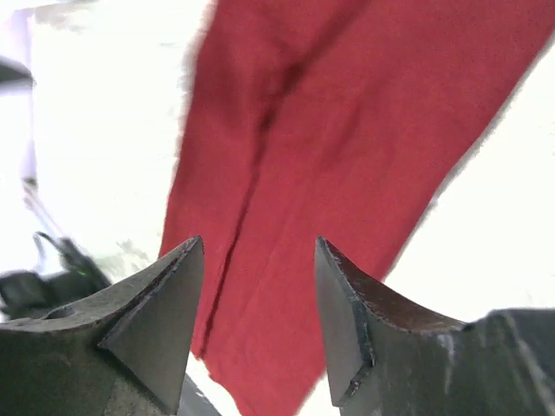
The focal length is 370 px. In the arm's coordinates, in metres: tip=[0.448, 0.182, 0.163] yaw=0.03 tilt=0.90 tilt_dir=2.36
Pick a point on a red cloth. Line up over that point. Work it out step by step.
Red cloth: pixel (346, 87)
Where the gripper would land: (400, 185)
Offset right in the picture ≈ -0.044 m
Offset up in the picture ≈ 0.064 m
Picture right, in the arm's axes = (cos(yaw), sin(yaw)) = (cos(0.03), sin(0.03)) = (1.000, 0.030)
Picture up, in the arm's axes = (-sin(yaw), cos(yaw)) = (-0.030, 1.000)
Move = offset right · picture right + offset up · picture up = -0.044 · (1.000, 0.030) + 0.064 · (-0.030, 1.000) = (-0.046, 0.063) m
New position = tip + move = (0.448, 0.182) + (-0.046, 0.063) = (0.402, 0.245) m
Length of the move = √((-0.046)² + 0.063²) = 0.078 m
Lined up before the move (within 0.02 m)? 0.078 ≥ 0.02, so no
